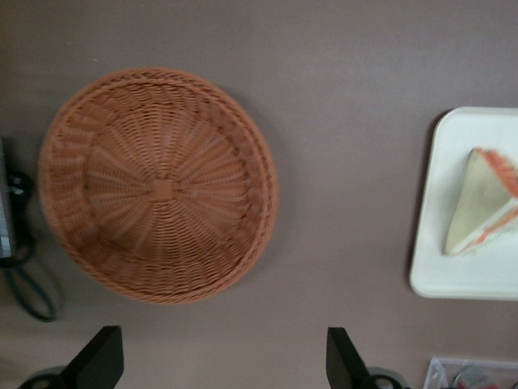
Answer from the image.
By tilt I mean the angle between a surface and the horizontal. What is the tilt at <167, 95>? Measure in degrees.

64°

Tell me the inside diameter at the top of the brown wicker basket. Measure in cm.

27.6 centimetres

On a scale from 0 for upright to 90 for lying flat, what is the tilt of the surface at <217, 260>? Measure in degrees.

34°

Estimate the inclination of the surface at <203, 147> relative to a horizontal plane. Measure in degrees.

1°

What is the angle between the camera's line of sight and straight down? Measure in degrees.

12°

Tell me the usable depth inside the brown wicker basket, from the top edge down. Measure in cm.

4.6 centimetres

